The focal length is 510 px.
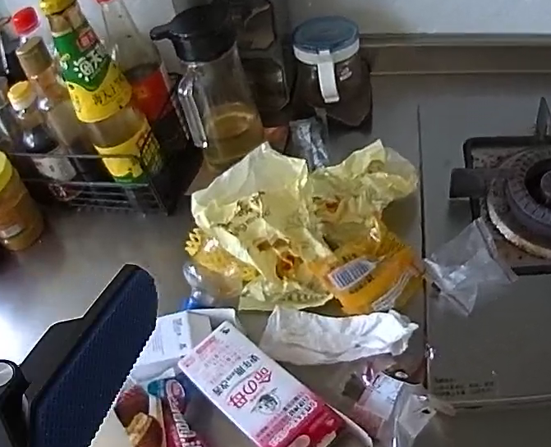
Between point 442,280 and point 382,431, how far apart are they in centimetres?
14.4

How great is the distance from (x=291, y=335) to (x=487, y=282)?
0.186 meters

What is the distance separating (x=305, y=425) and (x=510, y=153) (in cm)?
39.1

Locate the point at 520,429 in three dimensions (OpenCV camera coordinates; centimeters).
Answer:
(19.0, 17.9, 35.8)

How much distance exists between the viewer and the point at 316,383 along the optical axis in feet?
1.399

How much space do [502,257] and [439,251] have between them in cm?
5.9

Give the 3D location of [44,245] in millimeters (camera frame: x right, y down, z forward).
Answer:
(-291, 38, 591)

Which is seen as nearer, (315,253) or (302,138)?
(315,253)

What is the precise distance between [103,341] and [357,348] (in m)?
0.356

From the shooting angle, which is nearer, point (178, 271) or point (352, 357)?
point (352, 357)

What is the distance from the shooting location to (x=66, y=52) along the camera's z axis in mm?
443

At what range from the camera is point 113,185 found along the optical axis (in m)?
0.566

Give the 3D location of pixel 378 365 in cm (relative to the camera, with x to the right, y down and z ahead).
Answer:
(8.1, 12.1, 40.6)

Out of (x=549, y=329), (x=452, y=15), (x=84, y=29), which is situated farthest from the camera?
(x=452, y=15)

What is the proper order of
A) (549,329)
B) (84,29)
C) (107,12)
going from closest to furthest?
1. (549,329)
2. (84,29)
3. (107,12)

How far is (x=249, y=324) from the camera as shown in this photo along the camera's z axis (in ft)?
1.571

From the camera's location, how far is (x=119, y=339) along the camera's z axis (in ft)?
0.342

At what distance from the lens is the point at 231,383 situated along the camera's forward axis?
14.88 inches

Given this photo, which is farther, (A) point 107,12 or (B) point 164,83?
(B) point 164,83

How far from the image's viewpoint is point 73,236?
593mm

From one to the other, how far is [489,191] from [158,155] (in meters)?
0.370

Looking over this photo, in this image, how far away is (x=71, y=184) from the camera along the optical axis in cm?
59.4

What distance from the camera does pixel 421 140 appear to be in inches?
22.78
